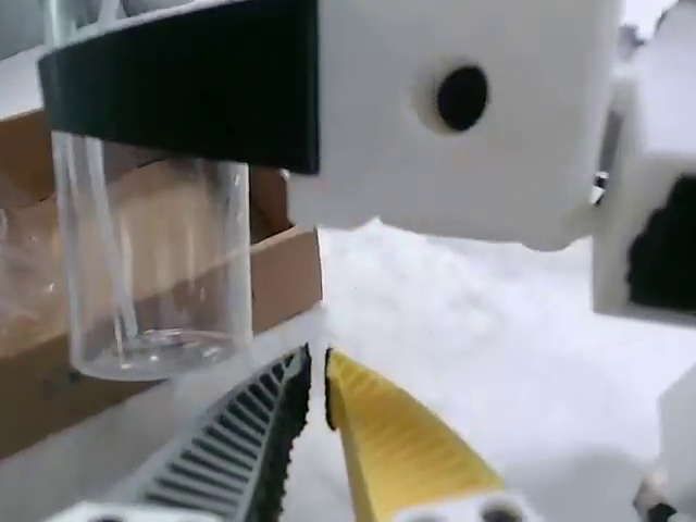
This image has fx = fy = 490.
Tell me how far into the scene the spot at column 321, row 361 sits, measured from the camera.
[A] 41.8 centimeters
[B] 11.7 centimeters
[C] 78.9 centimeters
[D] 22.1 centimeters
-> [D] 22.1 centimeters
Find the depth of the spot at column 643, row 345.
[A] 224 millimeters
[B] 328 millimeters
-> [A] 224 millimeters
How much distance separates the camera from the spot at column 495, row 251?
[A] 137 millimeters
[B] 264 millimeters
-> [B] 264 millimeters
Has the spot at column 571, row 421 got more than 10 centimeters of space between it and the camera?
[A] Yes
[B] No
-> [A] Yes
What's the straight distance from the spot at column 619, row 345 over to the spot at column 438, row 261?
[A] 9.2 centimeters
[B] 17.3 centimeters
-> [A] 9.2 centimeters
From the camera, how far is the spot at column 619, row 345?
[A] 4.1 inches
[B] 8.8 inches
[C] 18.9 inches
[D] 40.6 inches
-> [B] 8.8 inches
